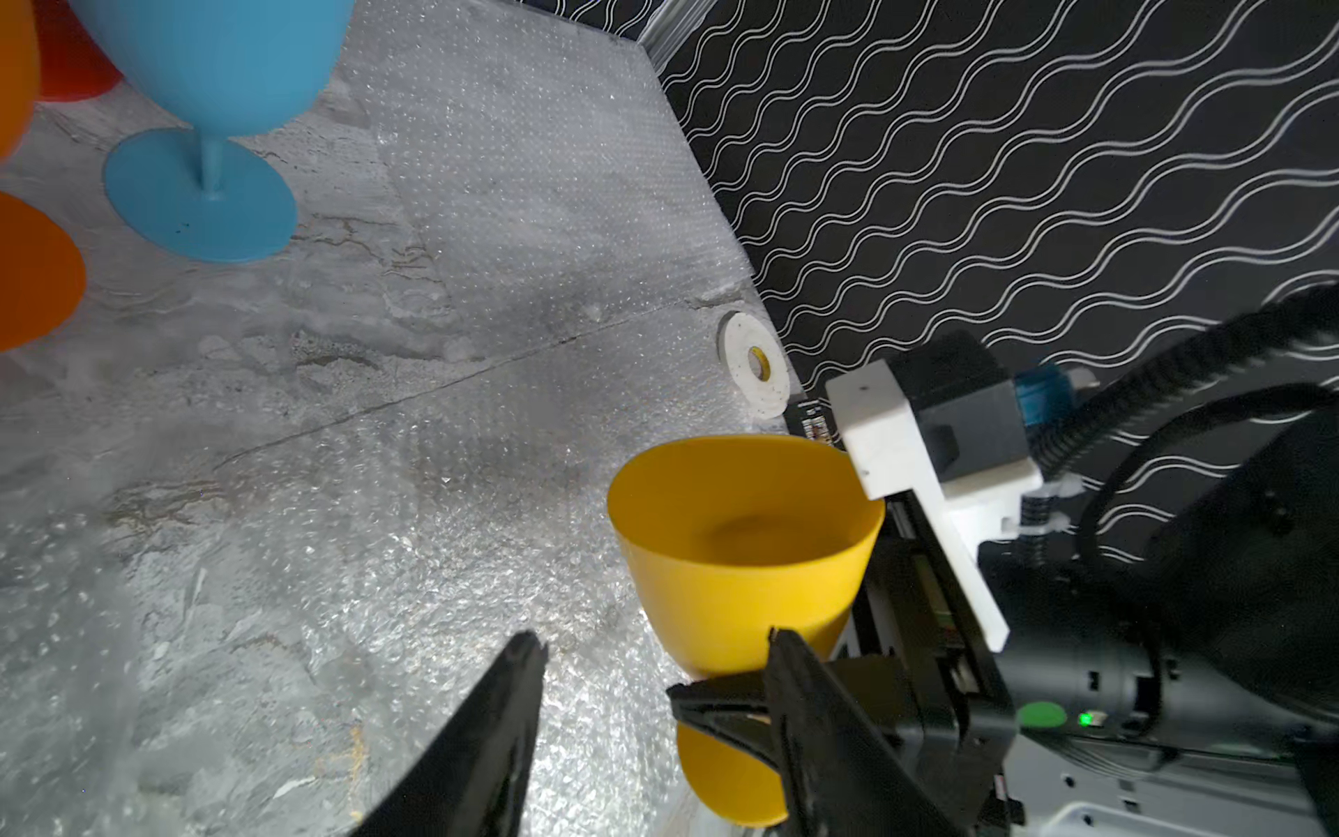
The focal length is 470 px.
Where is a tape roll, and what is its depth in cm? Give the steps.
Location: (750, 353)
Edge pixels: (729, 314), (783, 409)
Span in pixels = √((783 − 729)² + (409 − 314)²) = 109 px
Real span ≈ 12.6 cm
Depth = focal length × real span / span in pixels = 470 × 12.6 / 109 = 54.3 cm
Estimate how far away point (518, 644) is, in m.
0.089
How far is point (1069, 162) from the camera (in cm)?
44.7
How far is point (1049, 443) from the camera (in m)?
0.142
